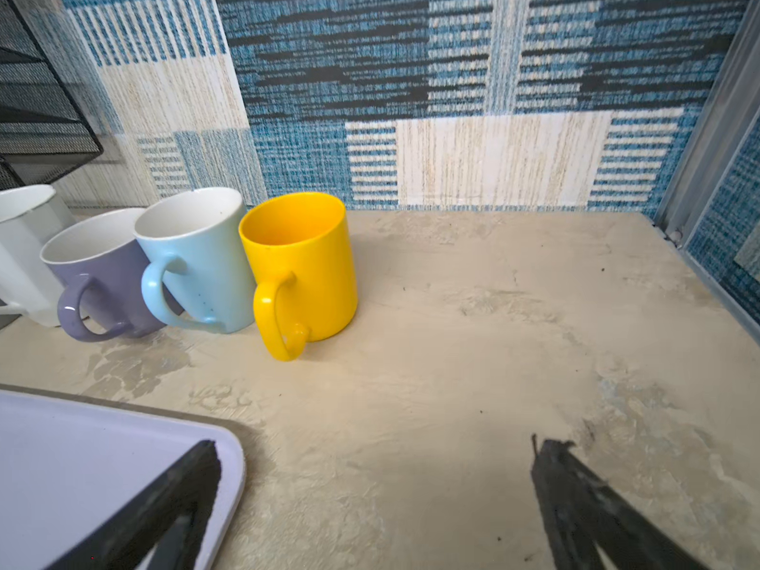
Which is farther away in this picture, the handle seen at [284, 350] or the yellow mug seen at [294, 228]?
the yellow mug

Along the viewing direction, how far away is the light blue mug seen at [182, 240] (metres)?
0.228 metres

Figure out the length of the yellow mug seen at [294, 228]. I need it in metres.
0.118 metres

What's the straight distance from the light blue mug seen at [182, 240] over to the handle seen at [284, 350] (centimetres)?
10.3 centimetres

